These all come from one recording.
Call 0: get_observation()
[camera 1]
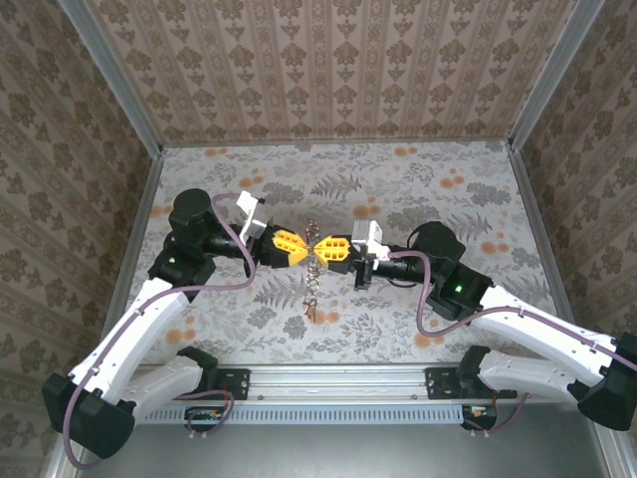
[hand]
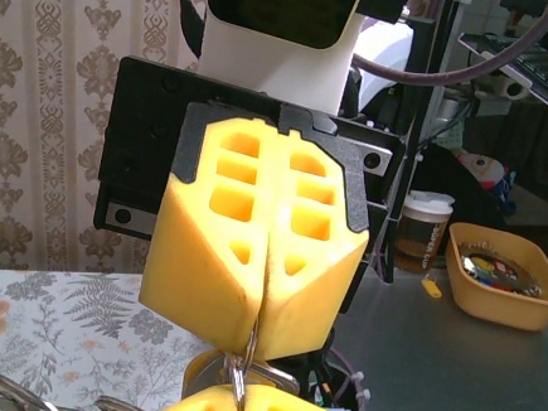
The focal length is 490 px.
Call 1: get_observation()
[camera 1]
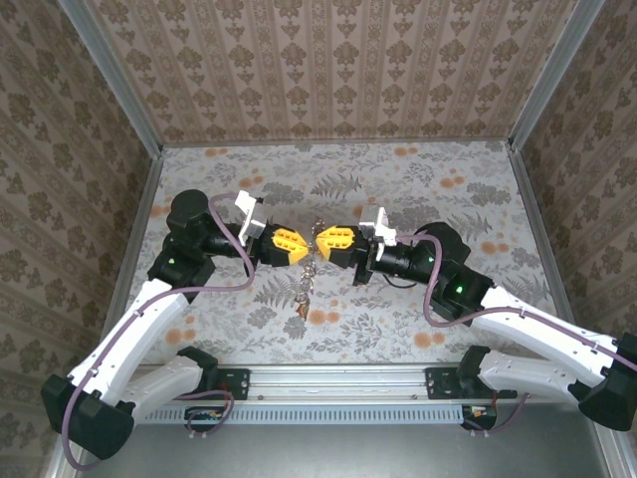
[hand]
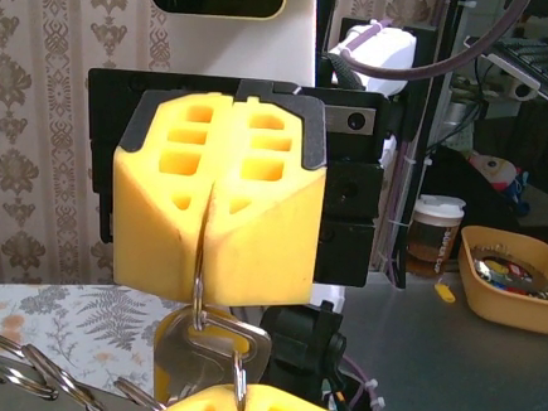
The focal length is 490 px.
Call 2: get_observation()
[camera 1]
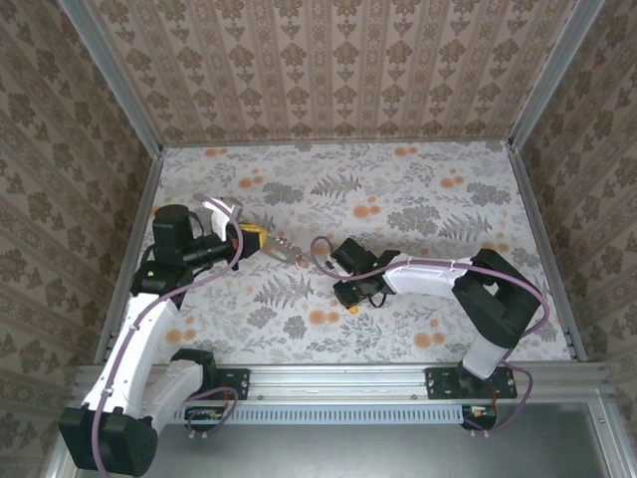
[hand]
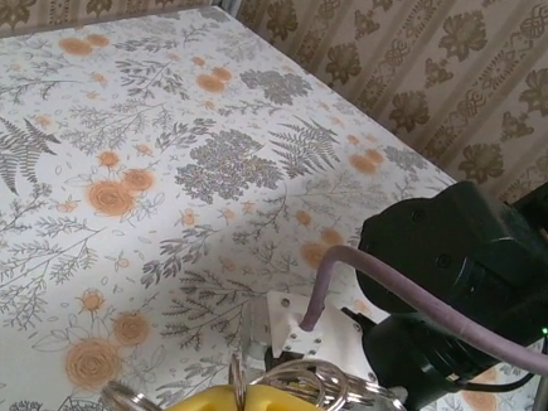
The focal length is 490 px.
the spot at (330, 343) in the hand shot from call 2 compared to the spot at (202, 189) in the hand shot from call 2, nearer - The spot at (330, 343) in the hand shot from call 2
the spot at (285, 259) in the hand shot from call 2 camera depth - 19.7 in
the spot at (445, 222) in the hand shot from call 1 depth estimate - 33.5 in
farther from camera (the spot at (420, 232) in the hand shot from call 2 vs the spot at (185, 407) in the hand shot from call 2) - The spot at (420, 232) in the hand shot from call 2
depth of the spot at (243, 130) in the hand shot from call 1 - 4.9 in
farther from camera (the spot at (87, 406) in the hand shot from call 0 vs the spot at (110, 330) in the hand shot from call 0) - The spot at (110, 330) in the hand shot from call 0
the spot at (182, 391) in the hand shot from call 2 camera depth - 14.0 in
